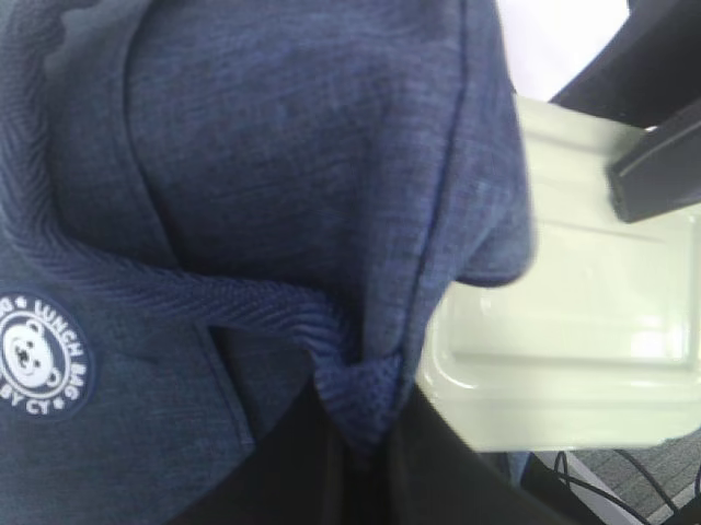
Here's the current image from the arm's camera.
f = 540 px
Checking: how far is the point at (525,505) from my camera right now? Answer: 6.3 centimeters
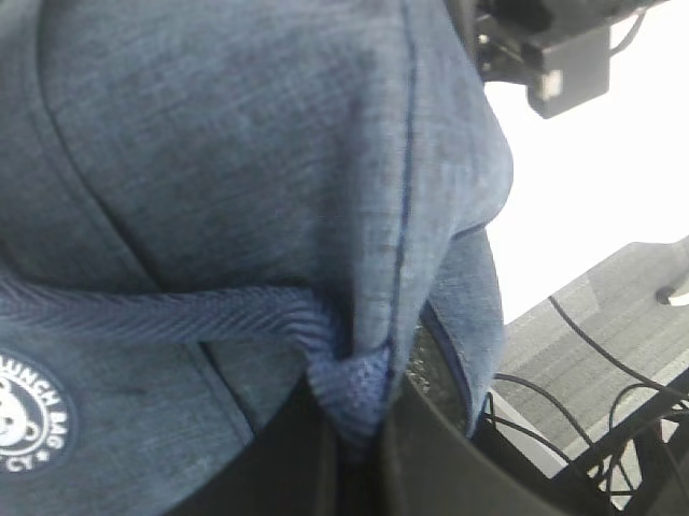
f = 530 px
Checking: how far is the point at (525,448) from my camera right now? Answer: 66.0 centimeters
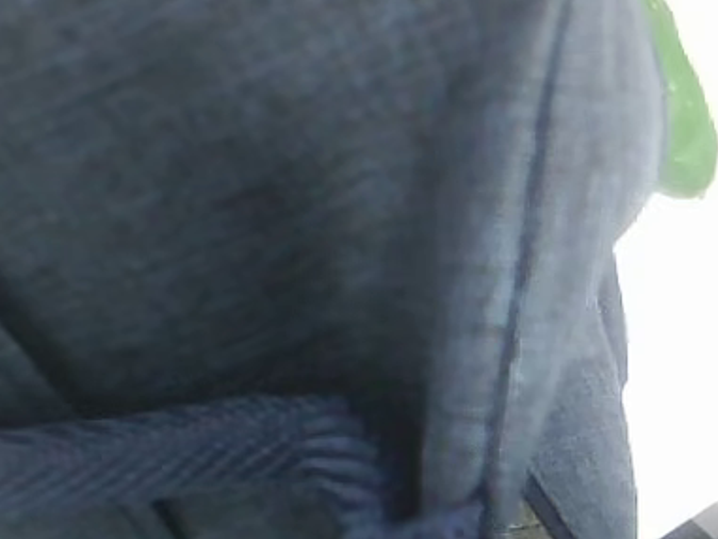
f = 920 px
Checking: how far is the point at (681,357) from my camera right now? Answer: 33.5 centimeters
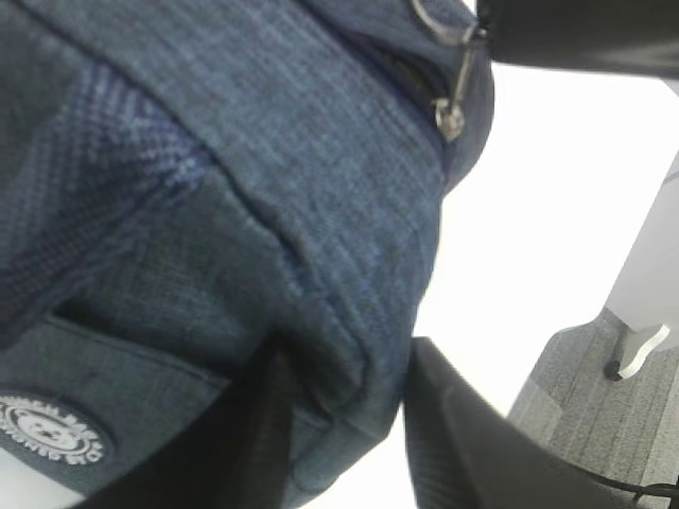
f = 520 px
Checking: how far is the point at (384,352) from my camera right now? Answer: 10.6 centimeters
